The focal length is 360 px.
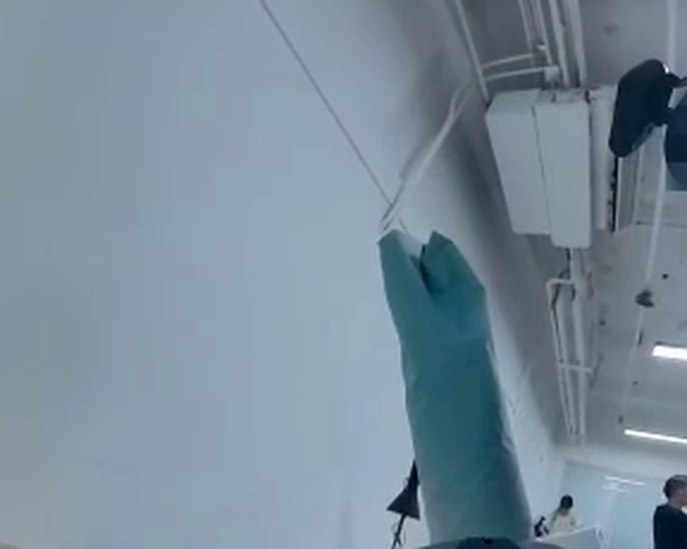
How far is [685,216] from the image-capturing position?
1.900 meters

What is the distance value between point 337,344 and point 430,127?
3.661 ft

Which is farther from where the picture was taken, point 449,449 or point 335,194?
point 335,194

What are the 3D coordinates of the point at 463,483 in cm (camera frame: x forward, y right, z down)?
(17.3, 6.2, 11.7)

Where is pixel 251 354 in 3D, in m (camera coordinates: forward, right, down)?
(1.048, -0.263, 0.215)

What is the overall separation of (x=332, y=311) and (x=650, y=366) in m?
4.999

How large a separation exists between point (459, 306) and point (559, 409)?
5.835 meters

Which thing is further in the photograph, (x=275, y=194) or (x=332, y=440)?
(x=332, y=440)

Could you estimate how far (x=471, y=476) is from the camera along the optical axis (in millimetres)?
173

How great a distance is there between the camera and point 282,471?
1087 mm

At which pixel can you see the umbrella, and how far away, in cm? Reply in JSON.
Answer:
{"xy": [452, 404], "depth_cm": 19.7}

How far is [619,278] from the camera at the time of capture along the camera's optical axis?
2.930 m

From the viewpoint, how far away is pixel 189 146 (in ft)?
3.015

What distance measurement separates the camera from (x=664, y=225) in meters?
2.090

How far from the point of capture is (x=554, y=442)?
481.4cm

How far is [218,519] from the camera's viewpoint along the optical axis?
907 millimetres

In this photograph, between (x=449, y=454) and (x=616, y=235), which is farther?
(x=616, y=235)

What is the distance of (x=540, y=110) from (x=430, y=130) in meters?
0.527
